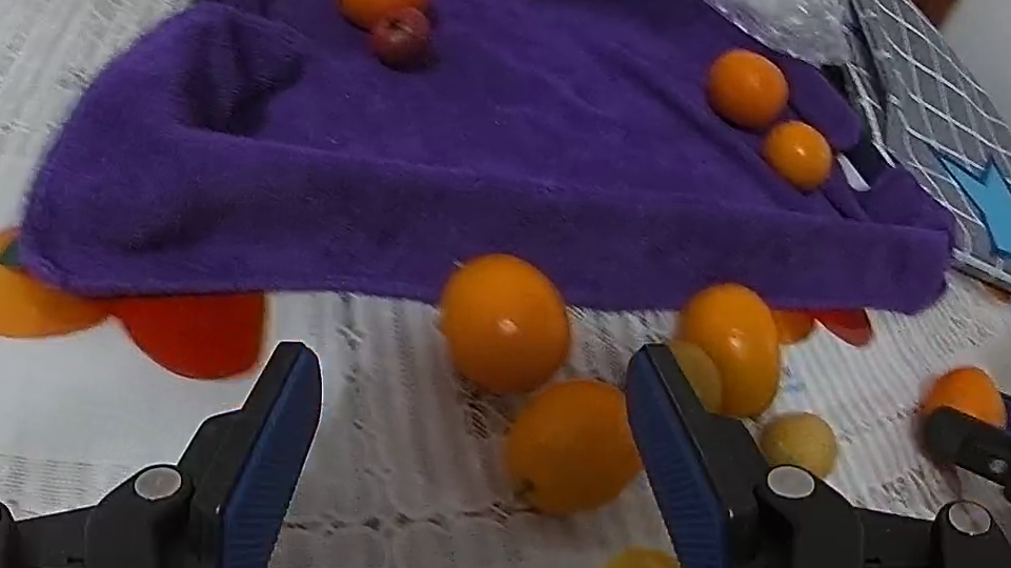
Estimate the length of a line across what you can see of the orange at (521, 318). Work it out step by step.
Actual span ≈ 3.1 cm
Endpoints: (447, 343), (564, 304)
Span in the image = √((564 − 447)² + (343 − 304)²) = 123 px
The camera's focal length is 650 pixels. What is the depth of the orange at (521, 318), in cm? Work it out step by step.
Distance = focal length × actual span / span in the image = 650 × 3.1 / 123 = 16.4 cm
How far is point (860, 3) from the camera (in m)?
0.42
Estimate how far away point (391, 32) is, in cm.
24.5
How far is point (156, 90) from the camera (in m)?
0.15
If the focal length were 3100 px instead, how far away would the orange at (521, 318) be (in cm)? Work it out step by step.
Distance = focal length × actual span / span in the image = 3100 × 3.1 / 123 = 78.1 cm
